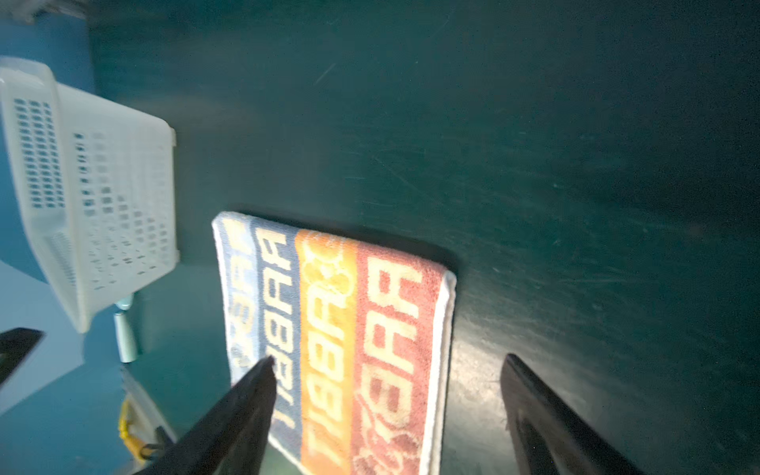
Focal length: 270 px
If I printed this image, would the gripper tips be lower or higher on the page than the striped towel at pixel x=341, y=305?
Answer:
lower
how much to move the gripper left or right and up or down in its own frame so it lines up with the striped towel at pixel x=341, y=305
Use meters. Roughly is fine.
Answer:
0.03 meters to the left, 0.07 meters down
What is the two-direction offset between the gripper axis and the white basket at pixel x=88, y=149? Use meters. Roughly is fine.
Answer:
0.28 meters to the left, 0.03 meters up
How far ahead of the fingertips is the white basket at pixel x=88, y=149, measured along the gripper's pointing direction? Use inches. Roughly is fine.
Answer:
8 inches
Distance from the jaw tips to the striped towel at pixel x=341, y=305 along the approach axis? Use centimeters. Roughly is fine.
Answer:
10 centimeters
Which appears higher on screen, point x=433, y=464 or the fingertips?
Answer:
the fingertips
